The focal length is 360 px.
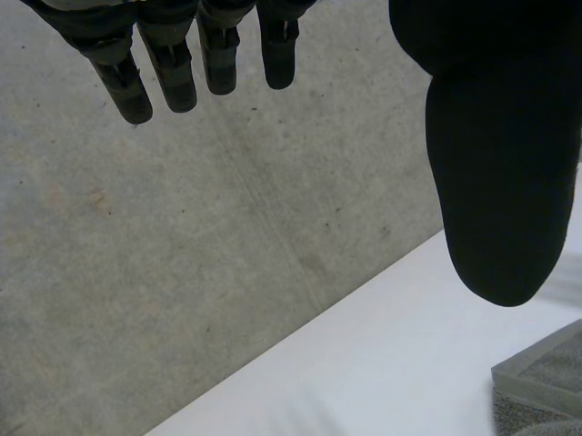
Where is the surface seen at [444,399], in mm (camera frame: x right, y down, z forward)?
(171, 201, 399)

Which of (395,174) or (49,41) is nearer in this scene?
(49,41)

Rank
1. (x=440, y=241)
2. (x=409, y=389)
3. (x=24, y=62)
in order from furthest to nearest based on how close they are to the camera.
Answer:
(x=440, y=241) > (x=24, y=62) > (x=409, y=389)

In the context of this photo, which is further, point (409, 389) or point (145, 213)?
point (145, 213)

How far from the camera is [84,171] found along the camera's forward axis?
0.605 metres

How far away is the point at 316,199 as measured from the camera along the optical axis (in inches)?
28.91

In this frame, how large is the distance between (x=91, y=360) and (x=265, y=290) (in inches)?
12.85

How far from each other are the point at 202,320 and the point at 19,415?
0.322m

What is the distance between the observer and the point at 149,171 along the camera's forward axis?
2.090 ft

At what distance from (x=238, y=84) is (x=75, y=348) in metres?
0.556

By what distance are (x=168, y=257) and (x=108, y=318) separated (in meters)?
0.145

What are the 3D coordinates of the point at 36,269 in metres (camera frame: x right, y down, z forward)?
(-0.424, 0.080, 0.587)

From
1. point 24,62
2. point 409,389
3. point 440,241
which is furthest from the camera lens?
point 440,241

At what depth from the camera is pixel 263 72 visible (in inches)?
27.32

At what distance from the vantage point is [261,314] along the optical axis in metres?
0.704

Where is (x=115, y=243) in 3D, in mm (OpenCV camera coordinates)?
(-310, 40, 622)

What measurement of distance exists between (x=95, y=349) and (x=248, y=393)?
0.279 meters

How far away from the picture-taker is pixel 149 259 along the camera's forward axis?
64.0 cm

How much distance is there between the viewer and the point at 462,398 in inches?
15.26

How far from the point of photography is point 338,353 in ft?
1.913

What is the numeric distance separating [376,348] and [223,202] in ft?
1.219

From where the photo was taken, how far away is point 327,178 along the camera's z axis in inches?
29.17

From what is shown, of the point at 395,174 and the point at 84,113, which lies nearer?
the point at 84,113
